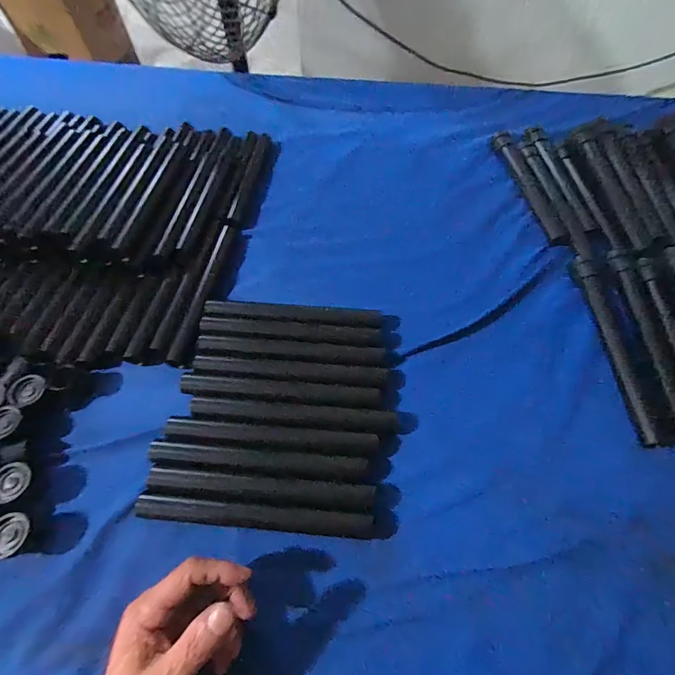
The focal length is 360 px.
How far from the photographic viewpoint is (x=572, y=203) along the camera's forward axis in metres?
0.56

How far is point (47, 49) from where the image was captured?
164.2 centimetres

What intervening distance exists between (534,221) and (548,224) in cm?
2.1

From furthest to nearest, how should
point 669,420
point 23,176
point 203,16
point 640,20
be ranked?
1. point 640,20
2. point 203,16
3. point 23,176
4. point 669,420

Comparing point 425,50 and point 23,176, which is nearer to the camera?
point 23,176

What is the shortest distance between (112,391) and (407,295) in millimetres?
387

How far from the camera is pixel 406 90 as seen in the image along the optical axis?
802 mm

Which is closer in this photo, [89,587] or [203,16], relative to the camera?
[89,587]

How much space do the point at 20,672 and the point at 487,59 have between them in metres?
1.40

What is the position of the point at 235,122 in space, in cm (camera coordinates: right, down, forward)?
(-19.5, -41.1, 69.2)

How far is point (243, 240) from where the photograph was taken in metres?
0.54

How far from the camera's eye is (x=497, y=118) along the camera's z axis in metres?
0.69

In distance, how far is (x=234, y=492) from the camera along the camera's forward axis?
36.9cm

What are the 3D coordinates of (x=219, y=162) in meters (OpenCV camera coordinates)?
(-0.196, -0.290, 0.600)

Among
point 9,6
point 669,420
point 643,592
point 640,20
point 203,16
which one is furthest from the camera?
point 9,6

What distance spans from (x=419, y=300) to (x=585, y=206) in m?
0.31

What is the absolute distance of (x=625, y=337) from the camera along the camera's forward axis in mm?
443

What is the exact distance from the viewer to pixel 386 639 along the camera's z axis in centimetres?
32.8

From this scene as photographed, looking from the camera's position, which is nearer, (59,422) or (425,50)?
(59,422)

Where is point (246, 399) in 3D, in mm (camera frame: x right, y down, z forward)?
(-105, 71, 418)

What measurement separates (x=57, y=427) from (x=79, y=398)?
1.41 inches

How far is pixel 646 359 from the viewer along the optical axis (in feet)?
1.40

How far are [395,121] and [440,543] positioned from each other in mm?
739
